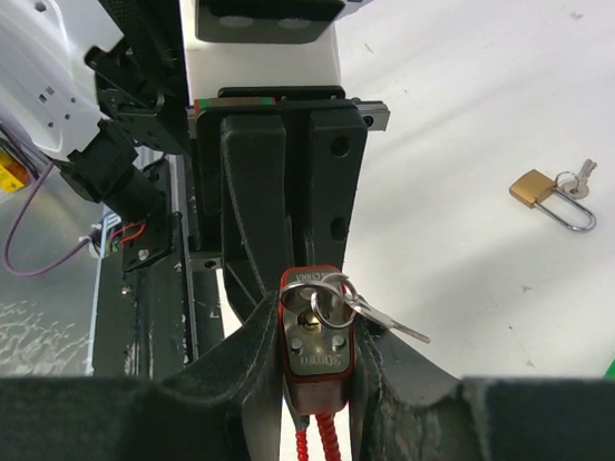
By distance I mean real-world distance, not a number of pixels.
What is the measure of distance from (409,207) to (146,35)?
29.5 cm

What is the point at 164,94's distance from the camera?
25.0 cm

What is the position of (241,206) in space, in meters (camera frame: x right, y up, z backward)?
(-0.024, 0.009, -0.160)

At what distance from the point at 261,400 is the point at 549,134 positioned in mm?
427

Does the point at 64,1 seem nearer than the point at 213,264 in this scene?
No

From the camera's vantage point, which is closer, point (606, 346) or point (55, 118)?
point (606, 346)

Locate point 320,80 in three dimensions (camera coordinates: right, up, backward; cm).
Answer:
(0.5, 5.8, -17.0)

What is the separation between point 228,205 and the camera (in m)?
0.175

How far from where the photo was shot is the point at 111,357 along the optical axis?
18.60 inches

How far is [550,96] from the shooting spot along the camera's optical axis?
17.39 inches

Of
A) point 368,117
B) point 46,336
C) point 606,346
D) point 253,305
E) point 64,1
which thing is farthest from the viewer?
point 46,336

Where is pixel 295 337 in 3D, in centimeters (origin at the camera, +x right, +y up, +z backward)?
(-0.3, -2.8, -11.2)

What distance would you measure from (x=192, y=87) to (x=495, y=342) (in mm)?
279

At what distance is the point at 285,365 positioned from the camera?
0.364ft

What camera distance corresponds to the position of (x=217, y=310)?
1.521ft

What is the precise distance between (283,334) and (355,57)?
592 mm

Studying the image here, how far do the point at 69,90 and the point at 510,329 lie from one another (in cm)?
46.8

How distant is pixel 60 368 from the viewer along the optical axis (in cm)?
49.7

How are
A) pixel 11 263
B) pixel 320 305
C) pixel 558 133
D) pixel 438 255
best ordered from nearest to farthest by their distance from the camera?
pixel 320 305
pixel 438 255
pixel 558 133
pixel 11 263

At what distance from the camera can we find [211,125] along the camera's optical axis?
0.157 metres

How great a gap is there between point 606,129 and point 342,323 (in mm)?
401

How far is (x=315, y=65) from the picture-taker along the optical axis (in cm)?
16.6

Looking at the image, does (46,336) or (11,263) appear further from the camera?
(11,263)
